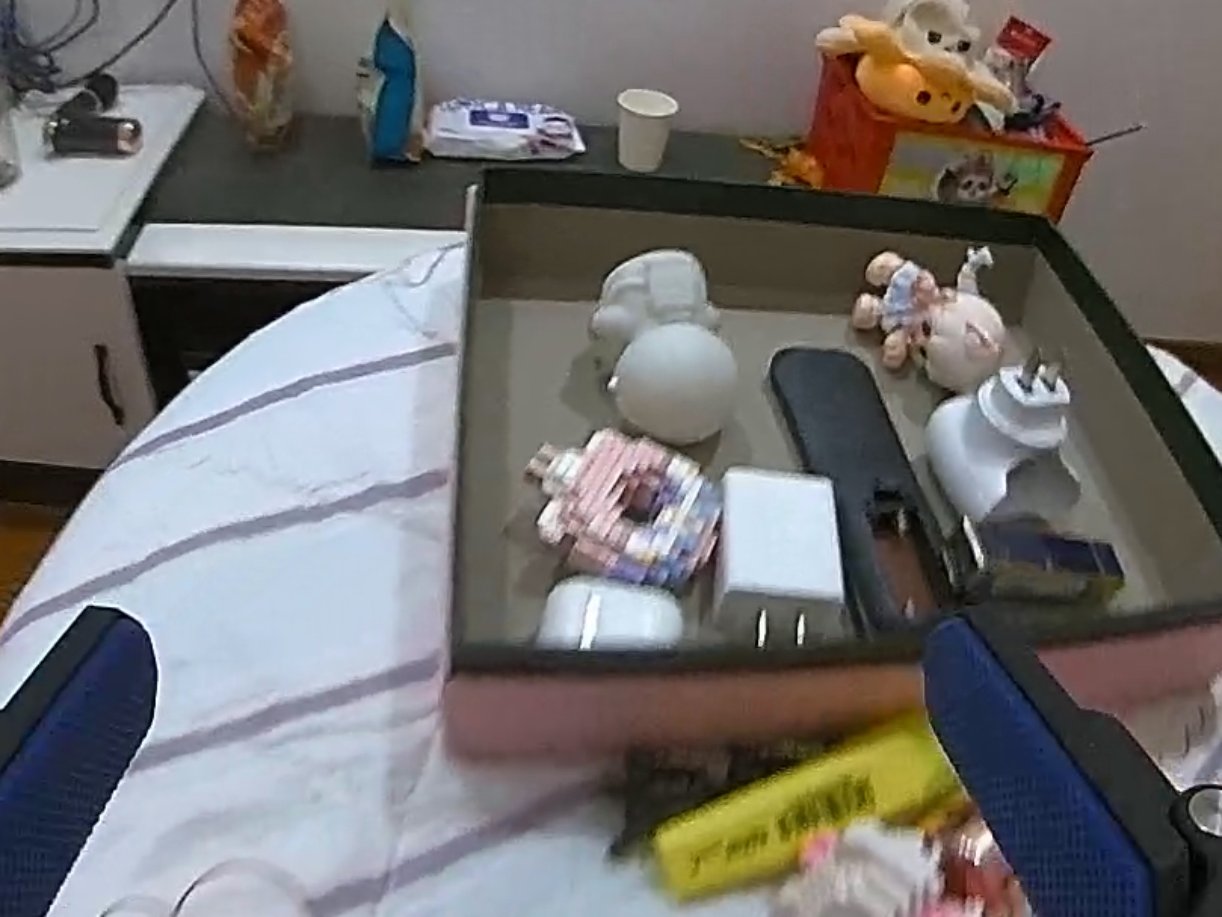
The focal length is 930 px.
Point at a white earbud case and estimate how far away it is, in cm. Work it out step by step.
Location: (612, 615)
Opposite edges: (543, 612), (684, 616)
Size in the image = sqrt((684 - 543)**2 + (616 - 612)**2) = 141 px
Actual size ~ 4.3 cm
Depth = focal length * actual size / size in the image = 930 * 4.3 / 141 = 28.4 cm
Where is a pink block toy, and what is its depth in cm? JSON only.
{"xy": [888, 895], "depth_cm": 18.8}
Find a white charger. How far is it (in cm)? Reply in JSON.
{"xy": [783, 555], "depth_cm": 28.2}
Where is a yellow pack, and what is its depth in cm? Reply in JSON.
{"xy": [798, 812], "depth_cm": 22.3}
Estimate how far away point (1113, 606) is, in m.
0.295
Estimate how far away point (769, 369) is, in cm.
38.8
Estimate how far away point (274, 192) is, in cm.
106.4
